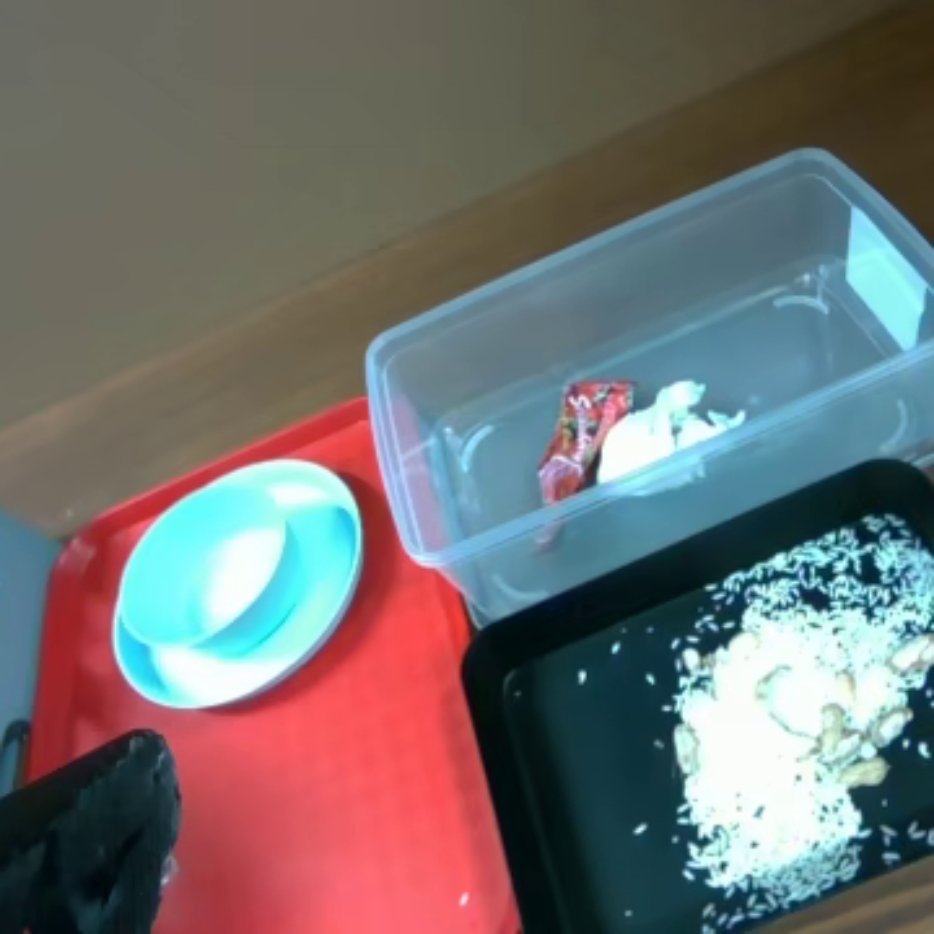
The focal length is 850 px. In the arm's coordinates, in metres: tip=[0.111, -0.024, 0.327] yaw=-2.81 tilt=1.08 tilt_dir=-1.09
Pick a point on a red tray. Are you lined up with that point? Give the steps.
Red tray: pixel (341, 839)
Spot straight below the gripper: below the picture
Gap right in the picture ≈ -0.224 m
Gap up in the picture ≈ 0.073 m
Picture right, in the arm's axes = (cos(yaw), sin(yaw)) = (cos(-2.81), sin(-2.81)) = (-0.946, -0.326)
Picture up, in the arm's axes = (-sin(yaw), cos(yaw)) = (0.326, -0.946)
Move = gap right × picture right + gap up × picture up = -0.224 × (-0.946, -0.326) + 0.073 × (0.326, -0.946) = (0.236, 0.004) m
Target = tip + move = (0.111, -0.024) + (0.236, 0.004) = (0.347, -0.020) m
Distance to move = √(0.236² + 0.004²) = 0.236 m
Lined up (within 0.02 m)? 0.236 ≥ 0.02, so no
